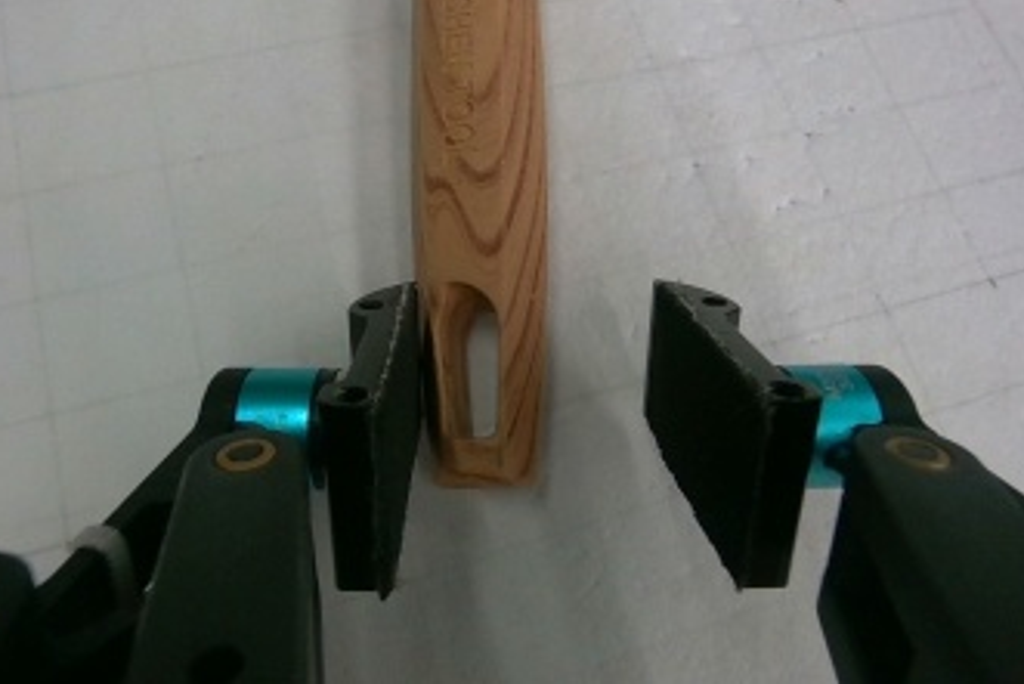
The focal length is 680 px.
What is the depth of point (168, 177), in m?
0.118
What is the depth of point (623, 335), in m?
0.117
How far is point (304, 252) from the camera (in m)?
0.116
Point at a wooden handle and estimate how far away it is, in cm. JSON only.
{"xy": [477, 181], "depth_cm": 10.3}
